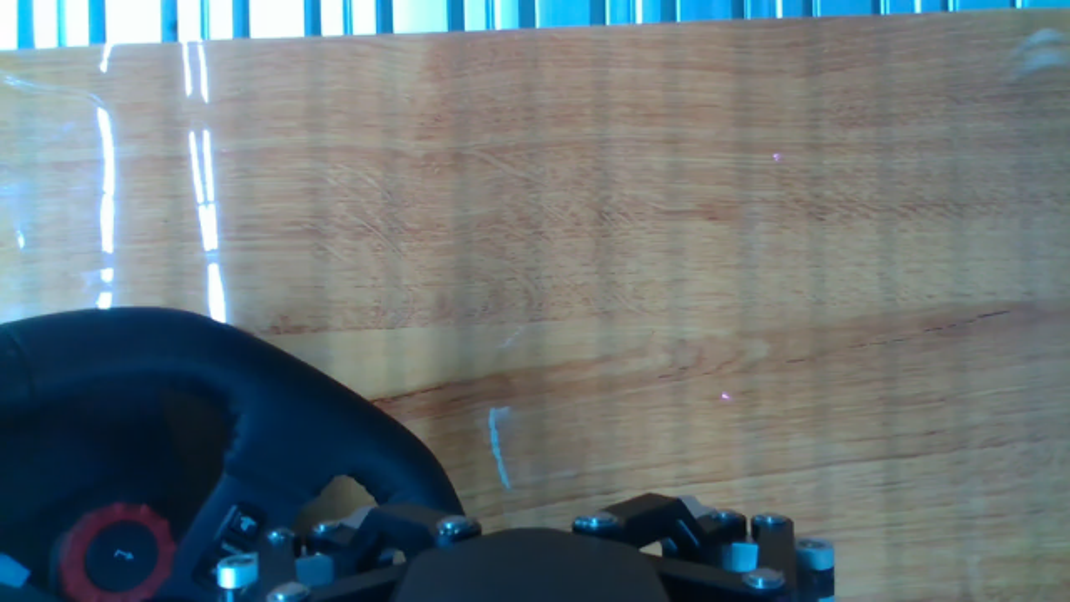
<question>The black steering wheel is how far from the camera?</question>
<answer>30.3 centimetres</answer>
